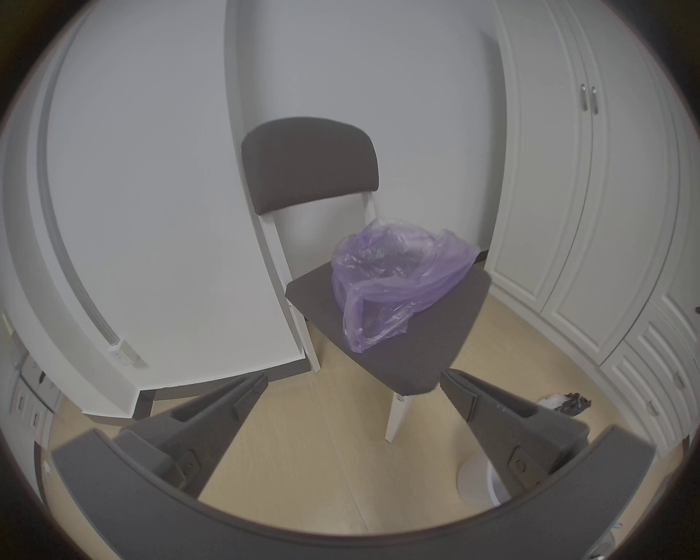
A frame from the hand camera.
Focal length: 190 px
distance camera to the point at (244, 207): 37 centimeters
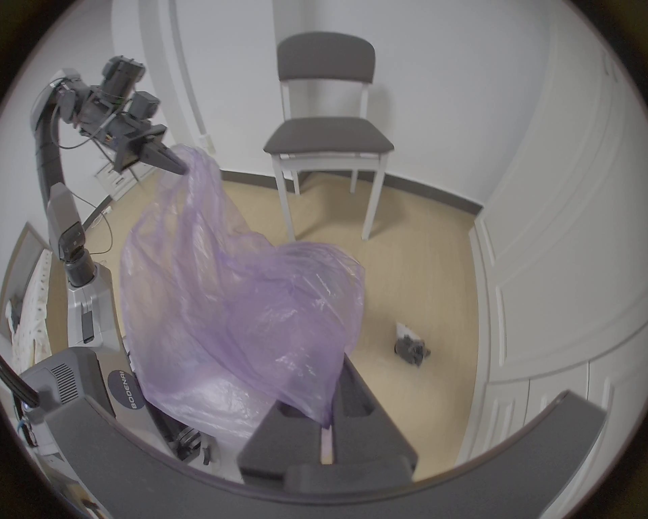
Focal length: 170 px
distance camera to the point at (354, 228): 85 centimeters
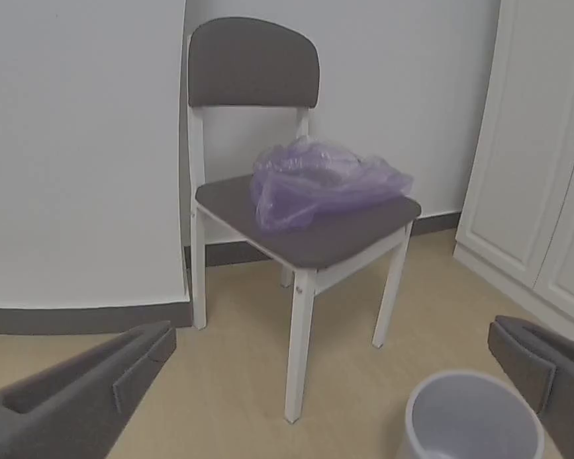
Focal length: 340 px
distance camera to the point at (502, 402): 53 centimeters
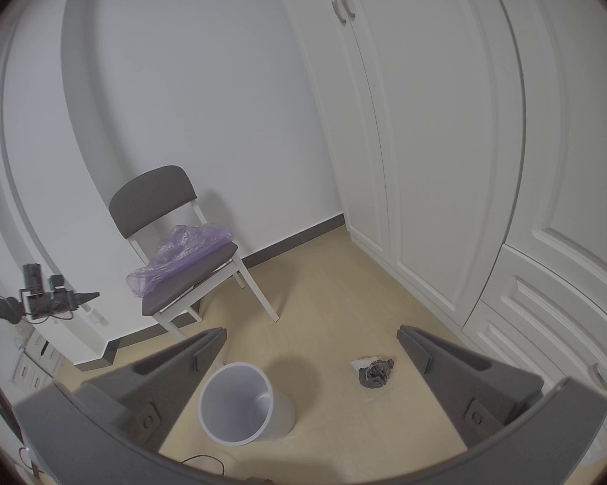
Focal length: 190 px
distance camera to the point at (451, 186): 34 centimeters
